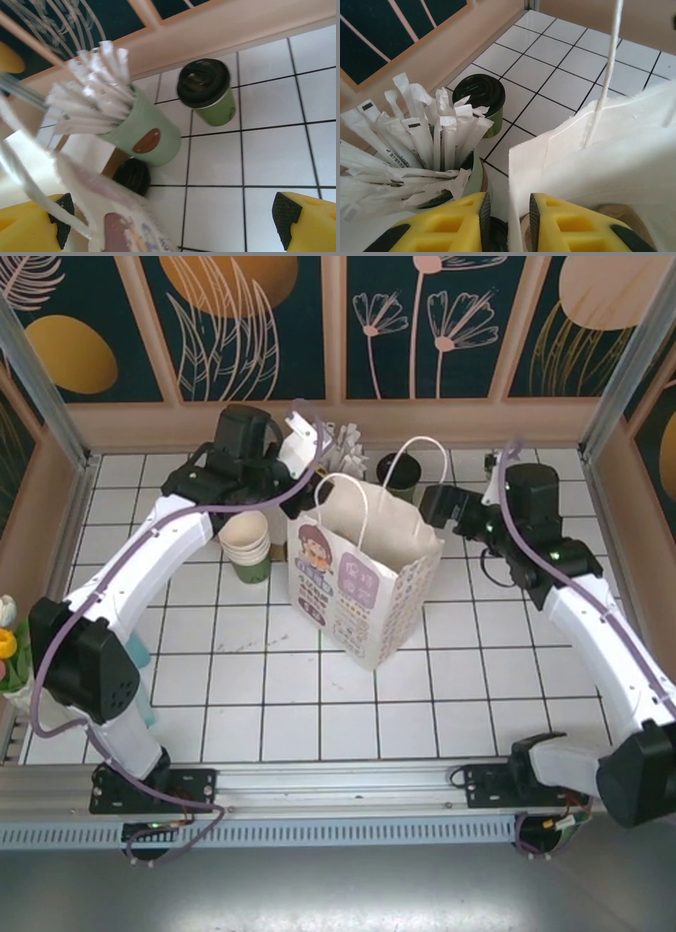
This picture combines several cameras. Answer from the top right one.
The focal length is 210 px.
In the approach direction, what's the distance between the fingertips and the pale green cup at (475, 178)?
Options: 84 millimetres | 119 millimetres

119 millimetres

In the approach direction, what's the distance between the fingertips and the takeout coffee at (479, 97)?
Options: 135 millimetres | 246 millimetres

246 millimetres

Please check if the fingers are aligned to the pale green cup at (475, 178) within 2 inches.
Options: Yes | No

No

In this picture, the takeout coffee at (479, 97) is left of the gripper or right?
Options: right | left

left

